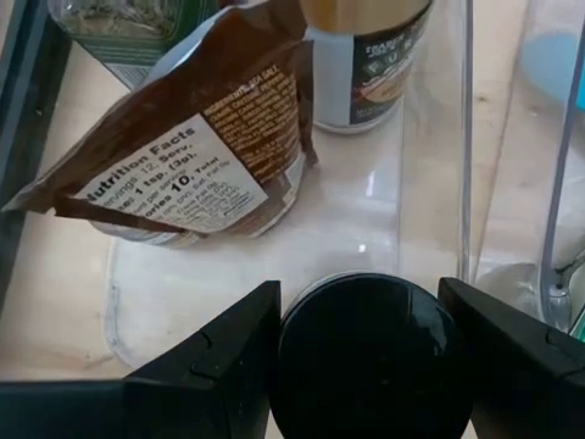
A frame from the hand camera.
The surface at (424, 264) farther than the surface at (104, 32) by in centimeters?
4.9 cm

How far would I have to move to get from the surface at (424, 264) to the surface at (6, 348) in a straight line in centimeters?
22.3 cm

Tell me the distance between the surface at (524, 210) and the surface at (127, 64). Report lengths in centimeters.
19.3 cm

